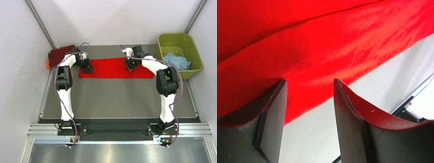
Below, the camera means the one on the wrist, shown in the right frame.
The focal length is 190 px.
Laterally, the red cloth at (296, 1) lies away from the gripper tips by 0.8 centimetres to the left.
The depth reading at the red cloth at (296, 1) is 11.2 centimetres.
